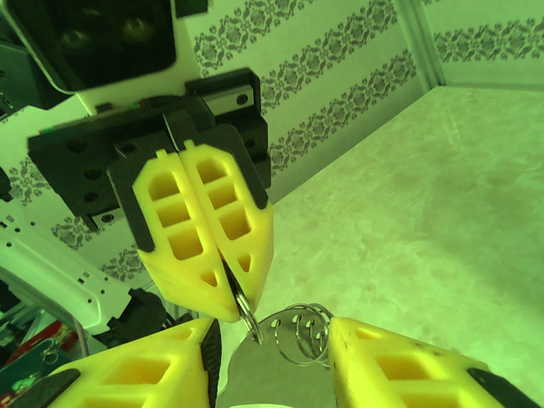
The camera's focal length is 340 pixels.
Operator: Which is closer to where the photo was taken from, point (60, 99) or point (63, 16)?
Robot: point (63, 16)
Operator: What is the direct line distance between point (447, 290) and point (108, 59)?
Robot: approx. 15.8in
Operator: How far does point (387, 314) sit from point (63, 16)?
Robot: approx. 16.1in
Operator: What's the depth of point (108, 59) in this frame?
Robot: approx. 4.3in
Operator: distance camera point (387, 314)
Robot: approx. 15.7in
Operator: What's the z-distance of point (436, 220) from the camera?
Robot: approx. 18.5in
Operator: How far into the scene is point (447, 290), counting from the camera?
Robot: approx. 15.0in
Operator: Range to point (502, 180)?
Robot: approx. 18.1in
